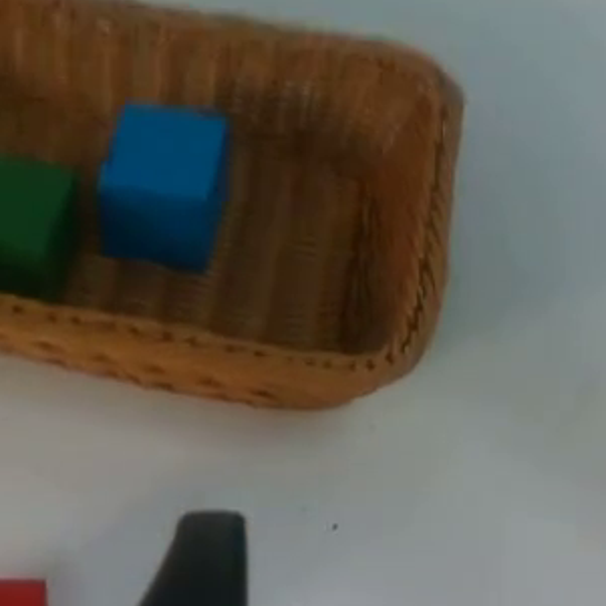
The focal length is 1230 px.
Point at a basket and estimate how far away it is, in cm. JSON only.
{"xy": [313, 309], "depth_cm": 55.7}
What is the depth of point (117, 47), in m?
0.601
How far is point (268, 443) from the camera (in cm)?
52.5
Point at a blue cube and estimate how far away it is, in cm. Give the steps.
Pixel: (162, 188)
Opposite edges: (149, 261), (176, 109)
Size in the image = sqrt((176 - 149)**2 + (261 - 109)**2) = 154 px
Real size ~ 7.0 cm
Depth = focal length * real size / size in the image = 1230 * 7.0 / 154 = 55.9 cm
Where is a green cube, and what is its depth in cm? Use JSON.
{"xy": [5, 224], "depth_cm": 51.1}
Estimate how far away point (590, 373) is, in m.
0.557
